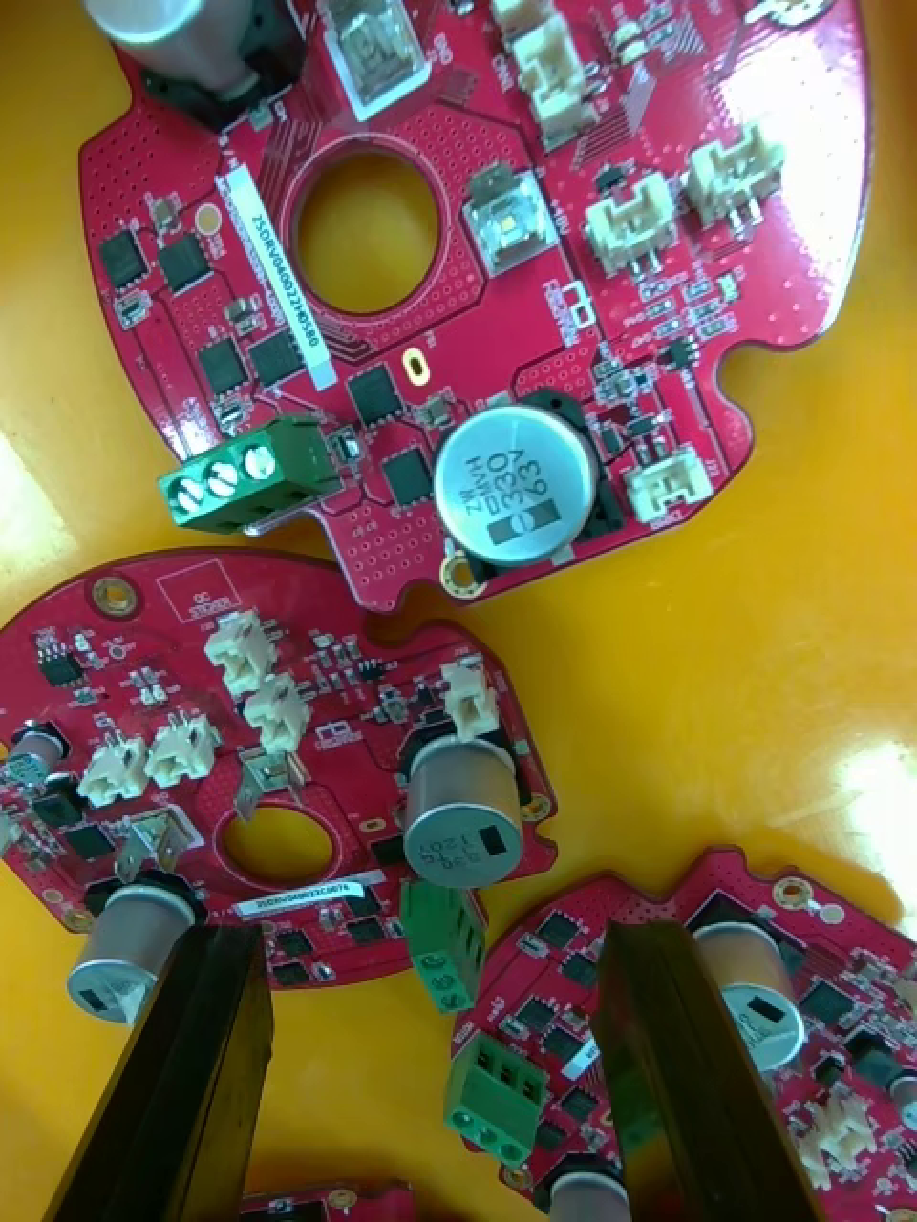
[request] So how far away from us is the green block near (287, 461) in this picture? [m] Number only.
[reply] 0.083
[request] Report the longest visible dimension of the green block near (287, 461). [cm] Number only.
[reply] 2.0
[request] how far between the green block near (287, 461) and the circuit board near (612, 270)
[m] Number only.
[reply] 0.041
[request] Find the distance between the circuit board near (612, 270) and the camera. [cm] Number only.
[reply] 8.0
